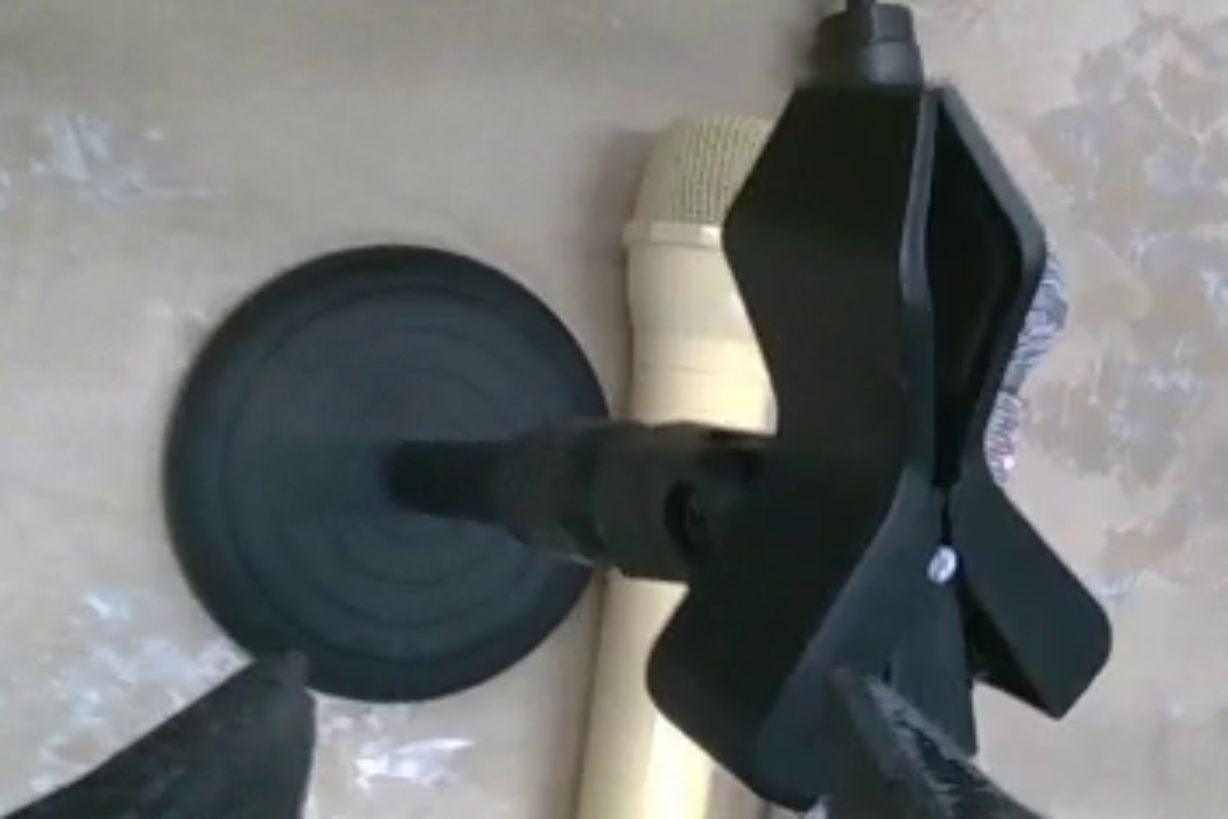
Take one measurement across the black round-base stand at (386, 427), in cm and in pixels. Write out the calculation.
Real span ≈ 10.7 cm
Opposite edges: (359, 699), (405, 250)
Apparent span = √((405 - 359)² + (699 - 250)²) = 451 px
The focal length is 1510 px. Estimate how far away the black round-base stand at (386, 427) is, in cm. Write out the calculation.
Distance = focal length × real span / apparent span = 1510 × 10.7 / 451 = 35.8 cm
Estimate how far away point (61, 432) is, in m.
0.337
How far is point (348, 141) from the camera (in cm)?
36.2
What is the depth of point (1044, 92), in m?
0.448
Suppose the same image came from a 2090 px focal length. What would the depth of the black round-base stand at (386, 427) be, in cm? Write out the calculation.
Distance = focal length × real span / apparent span = 2090 × 10.7 / 451 = 49.6 cm
